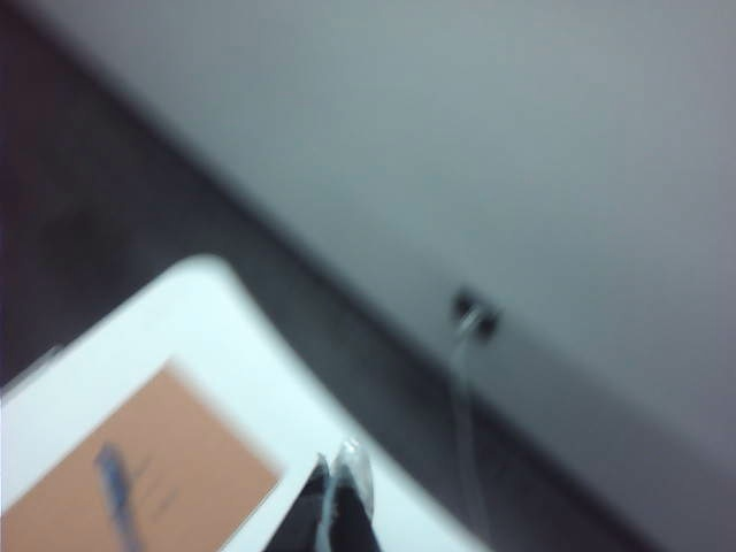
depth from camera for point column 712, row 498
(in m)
Approximately 0.771 m.
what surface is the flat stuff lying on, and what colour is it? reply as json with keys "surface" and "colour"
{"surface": "table", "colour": "white"}
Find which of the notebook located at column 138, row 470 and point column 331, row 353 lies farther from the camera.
Farther: point column 331, row 353
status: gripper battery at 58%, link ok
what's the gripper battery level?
58%
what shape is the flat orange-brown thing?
rectangular
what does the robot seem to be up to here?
maybe reaching for the blue pen-like object, but it's not clear
